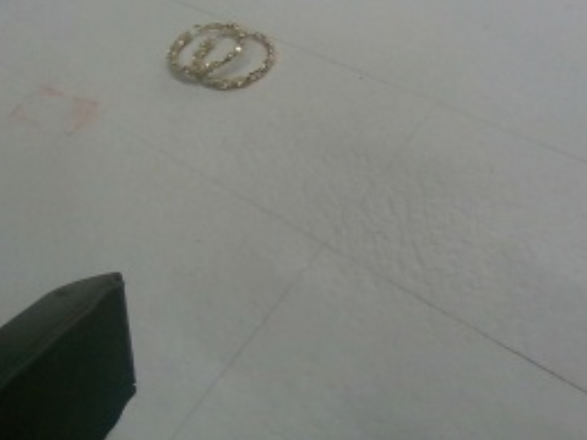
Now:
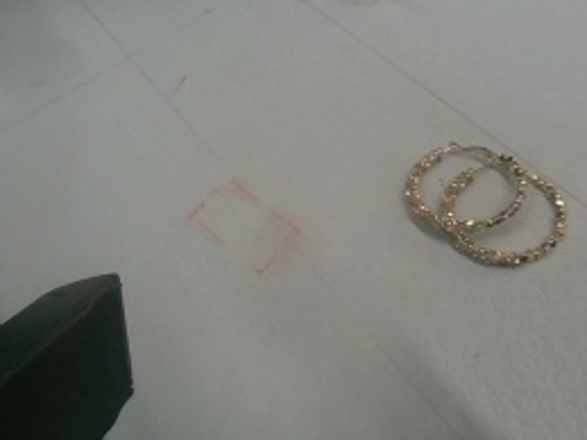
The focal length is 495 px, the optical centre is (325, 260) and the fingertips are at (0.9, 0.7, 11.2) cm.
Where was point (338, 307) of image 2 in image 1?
[130, 139]
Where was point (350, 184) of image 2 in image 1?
[128, 68]
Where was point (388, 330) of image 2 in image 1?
[165, 142]
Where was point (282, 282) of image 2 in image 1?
[88, 136]
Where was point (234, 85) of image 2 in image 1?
[31, 26]
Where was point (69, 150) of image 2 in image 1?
out of view
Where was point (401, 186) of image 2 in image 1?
[164, 60]
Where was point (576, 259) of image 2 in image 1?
[283, 72]
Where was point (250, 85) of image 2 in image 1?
[43, 24]
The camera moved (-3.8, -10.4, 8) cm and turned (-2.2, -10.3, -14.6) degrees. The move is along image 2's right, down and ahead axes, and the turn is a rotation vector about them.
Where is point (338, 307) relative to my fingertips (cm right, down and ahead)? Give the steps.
In image 1: (130, 139)
Lens distortion: small
Without the rotation = (130, 139) rotated by (2.2, 10.3, 14.6) degrees = (262, 92)
Parallax in y = 92 - 307 = -215 px
Pixels from centre = 92 - 260 = -168 px
Depth = (focal length * move down - pixels from centre * move ahead) / parallax = (495 * (-10.4) - (-168) * 8) / (-215) = (-5148 - (-1344)) / (-215) = -3804 / (-215) = 17.7 cm
Right of the camera = (x - centre x) * depth / focal length = (338 - 325) * 17.7 / 495 = 0.5 cm
Down from the camera = (y - centre y) * depth / focal length = (307 - 260) * 17.7 / 495 = 1.7 cm
Offset = (right, down, depth) - fingertips = (0.5, 1.7, 17.7) - (0.9, 0.7, 11.2) = (-0.4, 1.0, 6.5) cm
Between the fingers? no
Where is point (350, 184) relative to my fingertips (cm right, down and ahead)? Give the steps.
In image 1: (128, 68)
Lens distortion: small
Without the rotation = (128, 68) rotated by (2.2, 10.3, 14.6) degrees = (276, 23)
Parallax in y = 23 - 184 = -161 px
Pixels from centre = 23 - 260 = -237 px
Depth = (focal length * move down - pixels from centre * move ahead) / parallax = (495 * (-10.4) - (-237) * 8) / (-161) = (-5148 - (-1896)) / (-161) = -3252 / (-161) = 20.2 cm
Right of the camera = (x - centre x) * depth / focal length = (350 - 325) * 20.2 / 495 = 1.0 cm
Down from the camera = (y - centre y) * depth / focal length = (184 - 260) * 20.2 / 495 = -3.1 cm
Offset = (right, down, depth) - fingertips = (1.0, -3.1, 20.2) - (0.9, 0.7, 11.2) = (0.1, -3.8, 9.0) cm
Between the fingers? no
